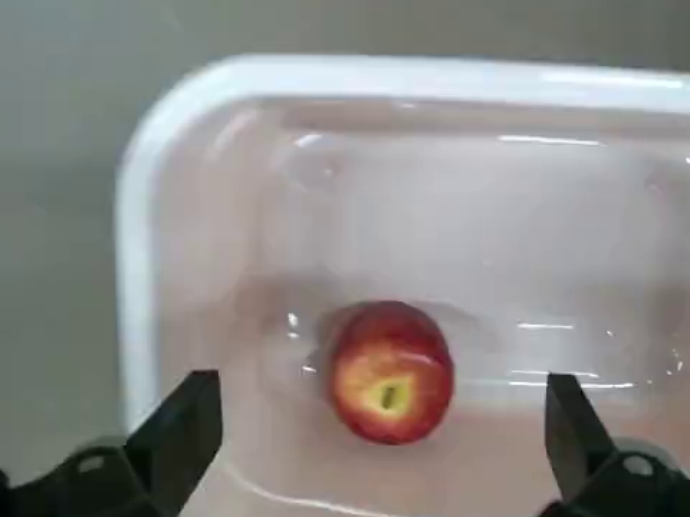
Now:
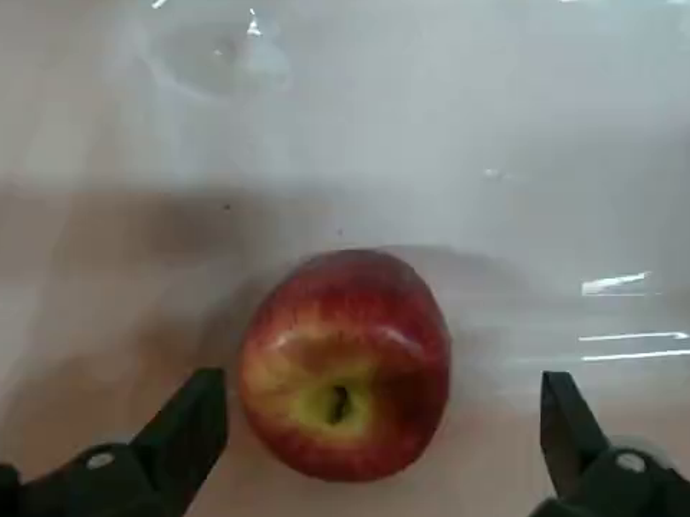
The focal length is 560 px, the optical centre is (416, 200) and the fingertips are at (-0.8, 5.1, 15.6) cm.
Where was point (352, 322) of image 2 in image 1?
[405, 350]
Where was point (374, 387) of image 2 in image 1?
[413, 389]
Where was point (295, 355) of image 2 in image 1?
[368, 367]
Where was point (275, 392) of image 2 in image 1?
[354, 388]
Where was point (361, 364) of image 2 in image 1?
[407, 375]
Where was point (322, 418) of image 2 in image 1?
[380, 405]
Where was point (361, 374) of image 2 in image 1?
[406, 381]
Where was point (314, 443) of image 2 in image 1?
[374, 420]
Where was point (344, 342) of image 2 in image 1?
[399, 362]
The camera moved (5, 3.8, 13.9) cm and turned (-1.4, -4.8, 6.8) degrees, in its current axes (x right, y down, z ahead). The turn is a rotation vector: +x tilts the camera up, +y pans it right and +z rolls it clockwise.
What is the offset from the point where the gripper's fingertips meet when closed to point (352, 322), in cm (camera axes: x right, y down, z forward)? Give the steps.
Match in image 1: (405, 350)
Lens distortion: small
Corrected for the turn = (405, 350) rotated by (1.4, 4.8, -6.8) degrees = (469, 333)
Parallax in x = 469 - 352 = 117 px
Pixels from centre = 469 - 416 = 53 px
Depth = (focal length · move right - pixels from centre · move ahead) / parallax = (560 · 5 - 53 · 13.9) / 117 = (2800 - 736.7) / 117 = 2063.3 / 117 = 17.6 cm
Right of the camera = (x - centre x) · depth / focal length = (352 - 416) · 17.6 / 560 = -2.0 cm
Down from the camera = (y - centre y) · depth / focal length = (322 - 200) · 17.6 / 560 = 3.8 cm
From the fingertips = (right, down, depth) - fingertips = (-2.0, 3.8, 17.6) - (-0.8, 5.1, 15.6) = (-1.2, -1.3, 2.0) cm
Between the fingers? no
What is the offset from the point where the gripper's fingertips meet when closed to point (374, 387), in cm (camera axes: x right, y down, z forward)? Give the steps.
Match in image 1: (413, 389)
Lens distortion: small
Corrected for the turn = (413, 389) rotated by (1.4, 4.8, -6.8) degrees = (481, 371)
Parallax in x = 481 - 374 = 107 px
Pixels from centre = 481 - 416 = 65 px
Depth = (focal length · move right - pixels from centre · move ahead) / parallax = (560 · 5 - 65 · 13.9) / 107 = (2800 - 903.5) / 107 = 1896.5 / 107 = 17.7 cm
Right of the camera = (x - centre x) · depth / focal length = (374 - 416) · 17.7 / 560 = -1.3 cm
Down from the camera = (y - centre y) · depth / focal length = (387 - 200) · 17.7 / 560 = 5.9 cm
From the fingertips = (right, down, depth) - fingertips = (-1.3, 5.9, 17.7) - (-0.8, 5.1, 15.6) = (-0.5, 0.8, 2.1) cm
Between the fingers? no
